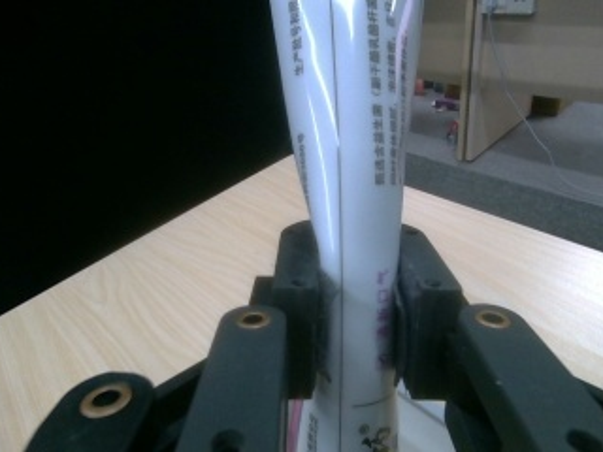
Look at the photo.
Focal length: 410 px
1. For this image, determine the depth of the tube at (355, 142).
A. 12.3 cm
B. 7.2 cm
B
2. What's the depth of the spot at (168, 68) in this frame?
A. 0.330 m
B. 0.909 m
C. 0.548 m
C
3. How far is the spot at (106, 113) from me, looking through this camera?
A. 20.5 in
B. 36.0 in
A
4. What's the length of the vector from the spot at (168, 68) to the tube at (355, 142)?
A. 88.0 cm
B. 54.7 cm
B
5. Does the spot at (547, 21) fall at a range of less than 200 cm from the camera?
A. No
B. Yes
B
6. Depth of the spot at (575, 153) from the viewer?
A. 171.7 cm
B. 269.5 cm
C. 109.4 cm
A
